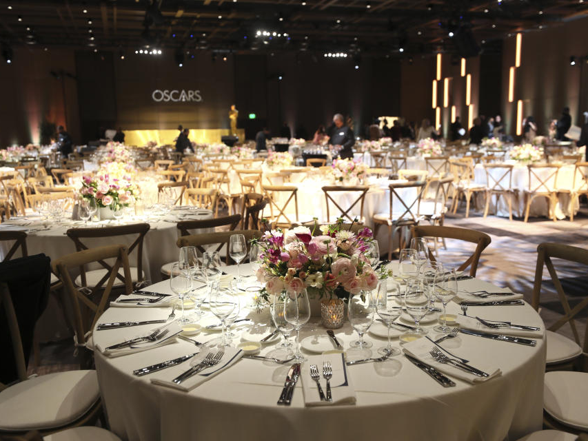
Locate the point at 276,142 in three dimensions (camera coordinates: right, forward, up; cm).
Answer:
(-56, 1623, 245)

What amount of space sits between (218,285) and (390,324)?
776 mm

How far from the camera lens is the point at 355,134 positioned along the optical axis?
24.5m

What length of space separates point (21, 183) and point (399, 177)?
6288mm

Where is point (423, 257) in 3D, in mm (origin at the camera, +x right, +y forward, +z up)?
(586, 2327, -167)

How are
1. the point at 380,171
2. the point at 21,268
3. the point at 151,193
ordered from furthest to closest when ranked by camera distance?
the point at 380,171 > the point at 151,193 > the point at 21,268

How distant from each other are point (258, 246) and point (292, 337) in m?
0.47

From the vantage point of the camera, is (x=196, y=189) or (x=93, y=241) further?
(x=196, y=189)

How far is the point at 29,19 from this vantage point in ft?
53.4

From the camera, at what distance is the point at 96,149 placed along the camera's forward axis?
15.6m

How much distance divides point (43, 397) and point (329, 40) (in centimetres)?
1904

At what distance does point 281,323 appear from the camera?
168cm

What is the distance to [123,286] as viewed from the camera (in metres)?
3.82

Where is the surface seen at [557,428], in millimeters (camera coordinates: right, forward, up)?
(999, 1953, -791)

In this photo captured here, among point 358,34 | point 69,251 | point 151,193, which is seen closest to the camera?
point 69,251

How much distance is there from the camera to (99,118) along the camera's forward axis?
71.6ft

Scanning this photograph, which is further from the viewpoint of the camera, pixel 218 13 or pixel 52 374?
pixel 218 13

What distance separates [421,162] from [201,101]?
13.8 m

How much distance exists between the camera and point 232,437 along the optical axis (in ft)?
4.90

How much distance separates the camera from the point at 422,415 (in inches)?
58.9

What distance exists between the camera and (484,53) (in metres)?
19.4

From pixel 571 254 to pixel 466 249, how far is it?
14.0ft
